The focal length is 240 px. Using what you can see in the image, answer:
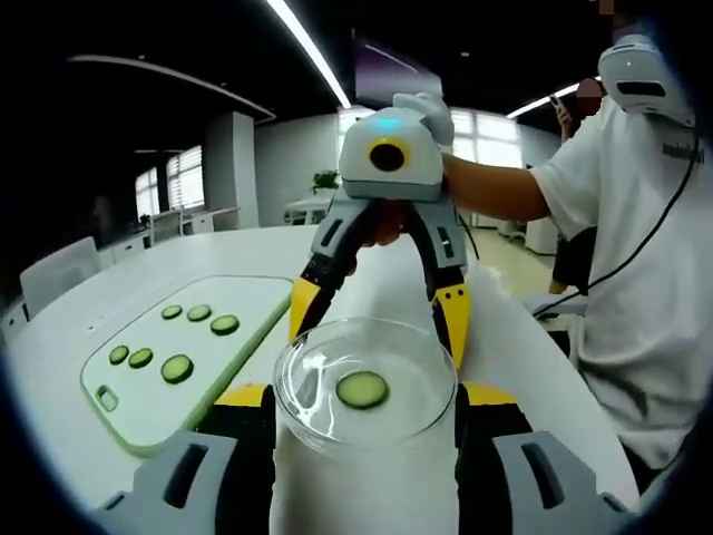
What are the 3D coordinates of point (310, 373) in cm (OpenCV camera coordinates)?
(-3.3, 6.3, 13.3)

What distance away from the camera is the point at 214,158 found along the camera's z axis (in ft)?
10.972

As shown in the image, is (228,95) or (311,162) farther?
(311,162)

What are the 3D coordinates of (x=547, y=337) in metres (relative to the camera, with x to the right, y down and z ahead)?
(0.175, 0.062, 0.167)

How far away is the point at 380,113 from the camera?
0.141m

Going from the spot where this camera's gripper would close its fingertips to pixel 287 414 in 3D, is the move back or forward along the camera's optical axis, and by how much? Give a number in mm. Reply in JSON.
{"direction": "back", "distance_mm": 30}

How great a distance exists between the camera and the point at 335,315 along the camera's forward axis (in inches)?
9.25

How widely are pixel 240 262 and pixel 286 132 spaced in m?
5.014

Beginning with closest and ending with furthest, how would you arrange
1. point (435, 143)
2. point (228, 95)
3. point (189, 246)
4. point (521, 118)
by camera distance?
1. point (435, 143)
2. point (189, 246)
3. point (228, 95)
4. point (521, 118)

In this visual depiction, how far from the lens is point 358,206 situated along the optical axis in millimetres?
184

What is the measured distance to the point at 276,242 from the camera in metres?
0.564

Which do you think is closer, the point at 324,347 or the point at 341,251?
the point at 324,347

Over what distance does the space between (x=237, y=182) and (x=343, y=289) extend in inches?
166.76

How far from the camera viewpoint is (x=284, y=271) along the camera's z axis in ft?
1.192

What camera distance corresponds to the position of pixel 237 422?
6.6cm

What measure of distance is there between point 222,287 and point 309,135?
193.91 inches

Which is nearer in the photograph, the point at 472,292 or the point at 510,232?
the point at 472,292

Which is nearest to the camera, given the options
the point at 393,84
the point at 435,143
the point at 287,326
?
the point at 435,143

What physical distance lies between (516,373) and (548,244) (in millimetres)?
3839

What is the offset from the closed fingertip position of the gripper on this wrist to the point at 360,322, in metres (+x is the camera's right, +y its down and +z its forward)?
(0.001, -0.015, 0.038)

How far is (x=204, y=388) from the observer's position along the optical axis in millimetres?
123

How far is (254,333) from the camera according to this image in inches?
7.60

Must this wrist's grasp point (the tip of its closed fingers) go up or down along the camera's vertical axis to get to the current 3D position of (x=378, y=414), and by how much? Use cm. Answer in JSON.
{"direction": "down", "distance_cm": 3.1}

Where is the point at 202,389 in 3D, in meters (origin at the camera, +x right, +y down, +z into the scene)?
(-0.114, 0.083, 0.122)

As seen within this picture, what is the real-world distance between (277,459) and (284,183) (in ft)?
16.854

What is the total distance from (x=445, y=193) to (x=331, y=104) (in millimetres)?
5098

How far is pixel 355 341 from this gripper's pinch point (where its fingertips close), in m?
0.034
